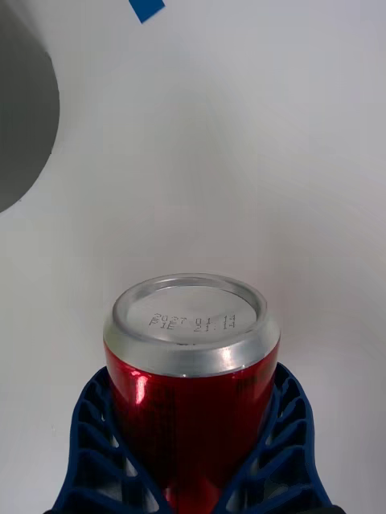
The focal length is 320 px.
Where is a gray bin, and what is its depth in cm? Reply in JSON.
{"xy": [24, 129], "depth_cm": 19.3}
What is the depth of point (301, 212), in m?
0.183
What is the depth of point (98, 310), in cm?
21.1
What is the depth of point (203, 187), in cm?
19.6
